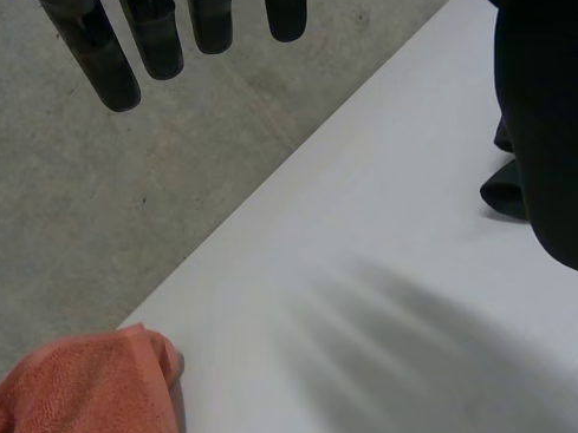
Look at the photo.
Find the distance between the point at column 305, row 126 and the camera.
It's roughly 27.6 in from the lens.

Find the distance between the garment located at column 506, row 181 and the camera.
It's roughly 10.4 in from the lens.

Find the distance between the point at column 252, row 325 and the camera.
It's roughly 14.9 in from the lens.

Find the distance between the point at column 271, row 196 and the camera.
It's roughly 23.9 in from the lens.

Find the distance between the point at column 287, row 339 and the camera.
It's roughly 13.0 in from the lens.

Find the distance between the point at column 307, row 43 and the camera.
It's roughly 26.8 in from the lens.

